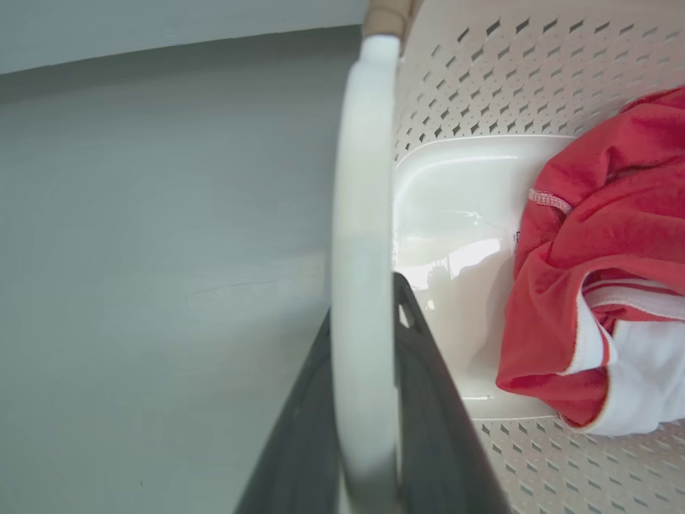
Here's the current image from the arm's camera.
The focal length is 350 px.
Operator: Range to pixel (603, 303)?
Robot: 15.5 cm
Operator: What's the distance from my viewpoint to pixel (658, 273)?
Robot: 14.4 cm
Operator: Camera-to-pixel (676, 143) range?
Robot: 16.2 cm
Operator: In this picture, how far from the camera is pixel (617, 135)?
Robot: 16.3 cm
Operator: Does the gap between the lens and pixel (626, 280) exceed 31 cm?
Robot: nope
